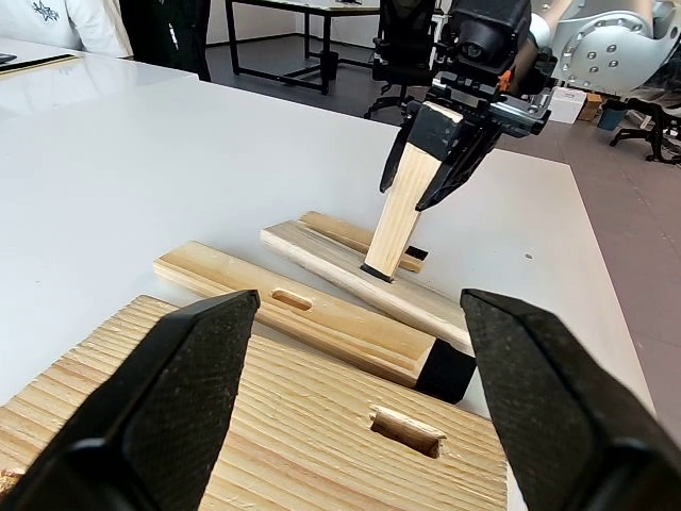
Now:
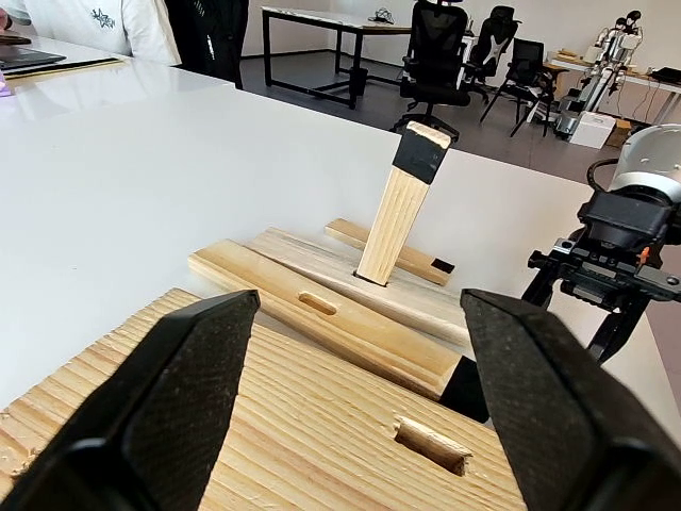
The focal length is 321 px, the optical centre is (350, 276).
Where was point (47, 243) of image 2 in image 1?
[6, 256]
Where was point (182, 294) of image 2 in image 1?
[150, 301]
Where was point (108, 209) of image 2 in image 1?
[68, 216]
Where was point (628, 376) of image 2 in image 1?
[597, 348]
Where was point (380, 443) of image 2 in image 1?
[356, 434]
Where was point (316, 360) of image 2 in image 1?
[291, 357]
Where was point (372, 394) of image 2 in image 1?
[348, 386]
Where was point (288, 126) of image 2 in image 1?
[256, 117]
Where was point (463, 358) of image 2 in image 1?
[438, 340]
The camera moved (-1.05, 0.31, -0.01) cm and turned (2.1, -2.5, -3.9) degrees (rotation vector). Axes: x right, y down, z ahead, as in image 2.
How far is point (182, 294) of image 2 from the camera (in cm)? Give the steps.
Match in image 1: (150, 301)
Lens distortion: small
With the camera's turn undone = (150, 301) rotated by (-2.1, 2.5, 3.9) degrees = (167, 299)
Parallax in x = 167 - 182 = -15 px
Pixels from centre = 167 - 350 = -183 px
Depth = (focal length * move right - pixels from centre * move ahead) / parallax = (321 * (-1.05) - (-183) * (-0.01)) / (-15) = (-337.05 - 1.83) / (-15) = -338.88 / (-15) = 22.6 cm
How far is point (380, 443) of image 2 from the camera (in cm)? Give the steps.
Match in image 1: (356, 434)
Lens distortion: small
With the camera's turn undone = (356, 434) rotated by (-2.1, 2.5, 3.9) degrees = (359, 450)
Parallax in x = 359 - 380 = -21 px
Pixels from centre = 359 - 350 = 9 px
Depth = (focal length * move right - pixels from centre * move ahead) / parallax = (321 * (-1.05) - 9 * (-0.01)) / (-21) = (-337.05 - (-0.09)) / (-21) = -336.96 / (-21) = 16.0 cm
